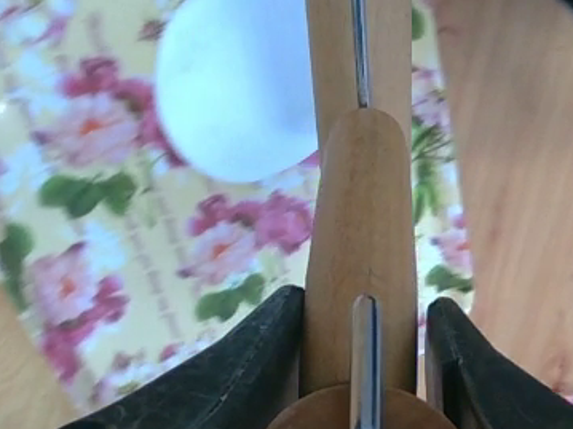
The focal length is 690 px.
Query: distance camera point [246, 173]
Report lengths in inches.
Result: Roughly 12.6 inches from the viewpoint.
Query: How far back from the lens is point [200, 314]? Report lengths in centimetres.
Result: Looks like 33.7 centimetres.
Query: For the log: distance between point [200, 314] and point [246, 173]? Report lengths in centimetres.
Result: Around 7.3 centimetres, point to point.
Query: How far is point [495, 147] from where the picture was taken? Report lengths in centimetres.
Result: About 38.9 centimetres.
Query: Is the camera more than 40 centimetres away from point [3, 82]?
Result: No.
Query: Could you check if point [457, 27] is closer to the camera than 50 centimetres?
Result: Yes.
